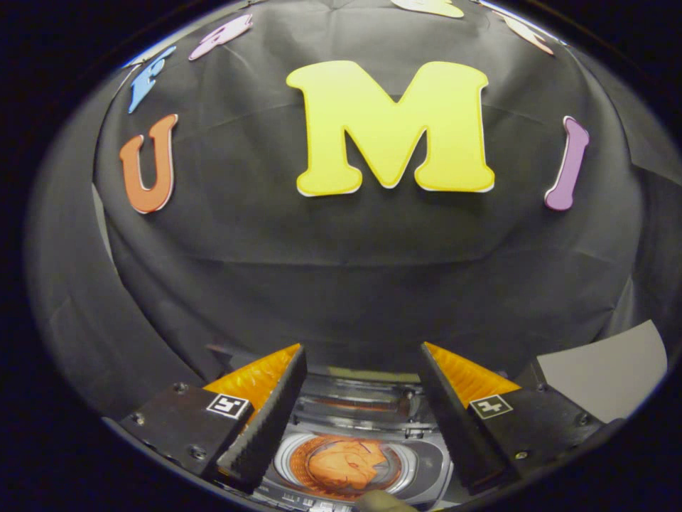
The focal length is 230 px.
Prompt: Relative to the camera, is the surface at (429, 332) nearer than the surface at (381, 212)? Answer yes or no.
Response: no

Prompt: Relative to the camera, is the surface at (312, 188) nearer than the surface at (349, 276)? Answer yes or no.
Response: yes

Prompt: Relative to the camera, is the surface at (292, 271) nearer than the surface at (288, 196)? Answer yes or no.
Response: no

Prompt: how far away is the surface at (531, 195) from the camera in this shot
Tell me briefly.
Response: Close to 33.6 cm.

